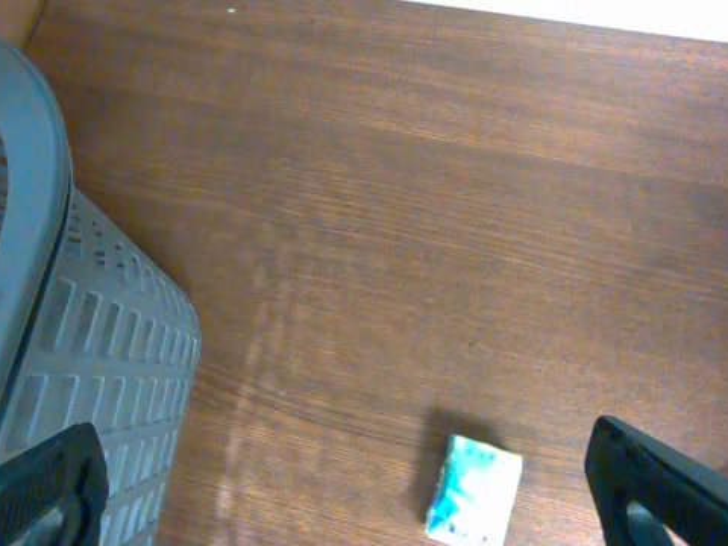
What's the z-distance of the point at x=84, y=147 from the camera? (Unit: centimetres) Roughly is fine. 48
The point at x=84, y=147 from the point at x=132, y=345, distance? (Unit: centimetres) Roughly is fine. 31
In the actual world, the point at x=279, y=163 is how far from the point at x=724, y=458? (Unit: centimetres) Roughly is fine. 43
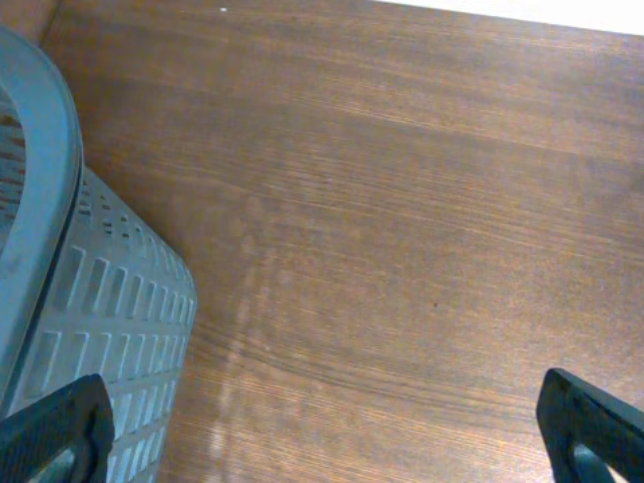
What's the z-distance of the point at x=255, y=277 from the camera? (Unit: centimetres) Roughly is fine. 43
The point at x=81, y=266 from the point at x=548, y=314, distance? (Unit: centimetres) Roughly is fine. 37
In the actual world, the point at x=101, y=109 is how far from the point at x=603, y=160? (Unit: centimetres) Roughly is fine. 54
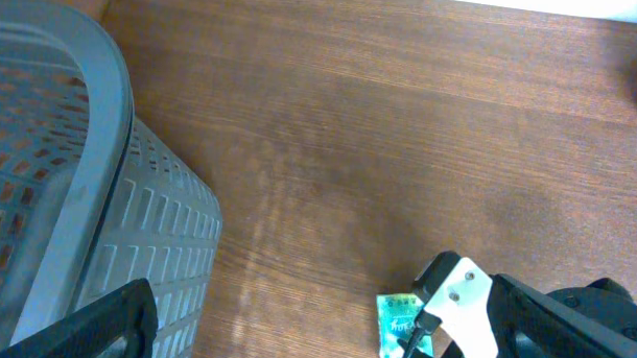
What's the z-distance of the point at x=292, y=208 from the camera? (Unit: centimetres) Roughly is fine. 42
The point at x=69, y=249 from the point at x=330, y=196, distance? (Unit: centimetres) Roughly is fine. 30
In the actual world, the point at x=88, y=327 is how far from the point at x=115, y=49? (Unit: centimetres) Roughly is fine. 15
